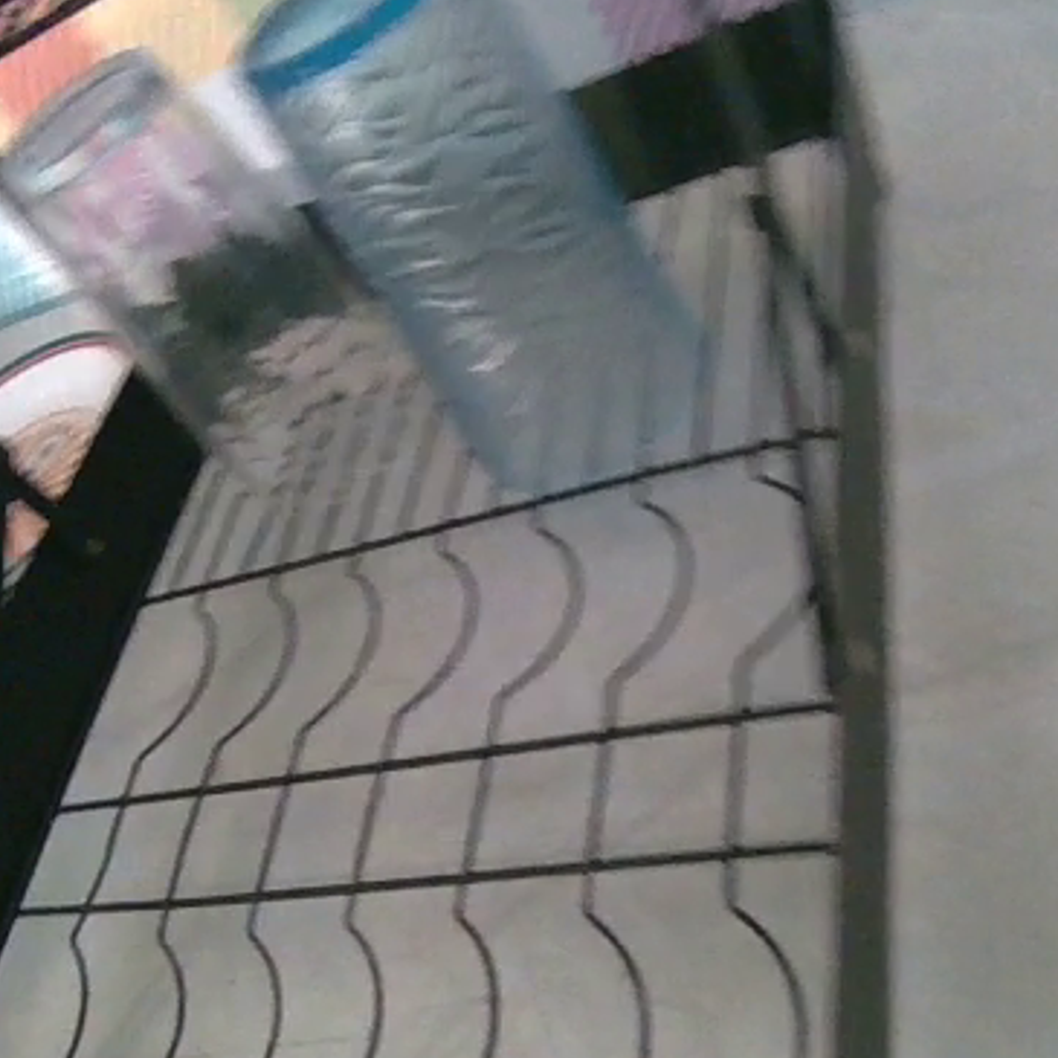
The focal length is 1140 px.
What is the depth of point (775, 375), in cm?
37.0
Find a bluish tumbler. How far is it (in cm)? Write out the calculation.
Location: (456, 172)
Edges: (374, 285), (592, 149)
Apparent size = √((592 - 374)² + (285 - 149)²) = 257 px
Real size ≈ 7.0 cm
Depth = focal length · real size / apparent size = 1140 · 7.0 / 257 = 31.1 cm
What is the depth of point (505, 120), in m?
0.283
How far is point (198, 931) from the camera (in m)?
0.360
